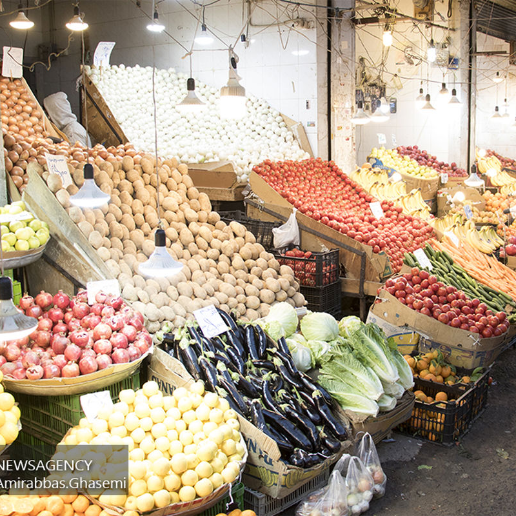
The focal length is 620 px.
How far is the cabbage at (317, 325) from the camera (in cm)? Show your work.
Opposite edges: (300, 327), (338, 327)
True size ≈ 30.8 cm
Apparent size = 338 − 300 = 38 px
Depth = focal length × true size / apparent size = 620 × 30.8 / 38 = 502.5 cm
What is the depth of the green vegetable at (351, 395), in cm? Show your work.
Opposite edges: (317, 379), (376, 415)
True size ≈ 45.0 cm
Apparent size = √((376 − 317)² + (415 − 379)²) = 69 px
Depth = focal length × true size / apparent size = 620 × 45.0 / 69 = 404.3 cm
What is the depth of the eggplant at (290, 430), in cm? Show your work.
Opposite edges: (264, 409), (312, 451)
True size ≈ 37.3 cm
Apparent size = √((312 − 264)² + (451 − 409)²) = 64 px
Depth = focal length × true size / apparent size = 620 × 37.3 / 64 = 361.3 cm
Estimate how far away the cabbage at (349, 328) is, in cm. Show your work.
Opposite edges: (339, 335), (358, 317)
True size ≈ 21.6 cm
Apparent size = √((358 − 339)² + (335 − 317)²) = 26 px
Depth = focal length × true size / apparent size = 620 × 21.6 / 26 = 515.1 cm
